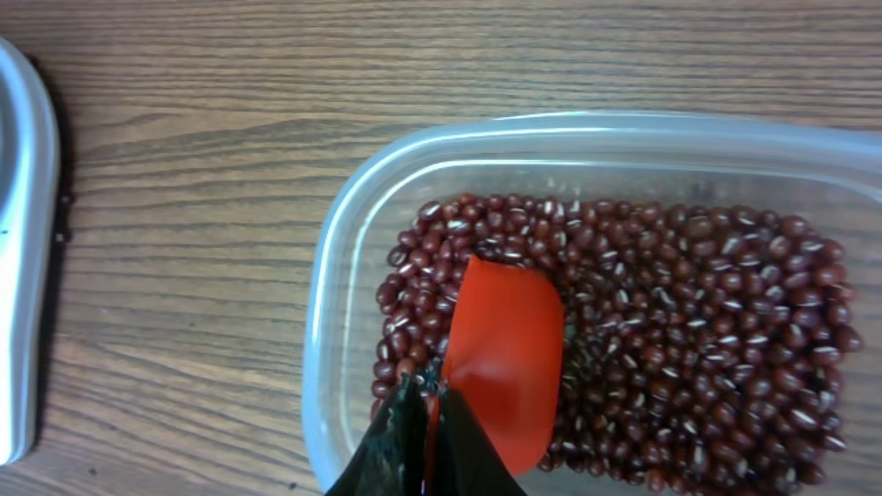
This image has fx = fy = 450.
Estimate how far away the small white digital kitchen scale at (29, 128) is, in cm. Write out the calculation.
Physical size: about 19.3 cm
Edge pixels: (29, 64), (29, 447)
Size in pixels = 447 - 64 = 383 px
Depth = focal length * physical size / size in pixels = 450 * 19.3 / 383 = 22.7 cm
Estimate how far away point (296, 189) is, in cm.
20.5
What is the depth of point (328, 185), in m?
0.20
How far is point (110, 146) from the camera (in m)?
0.23
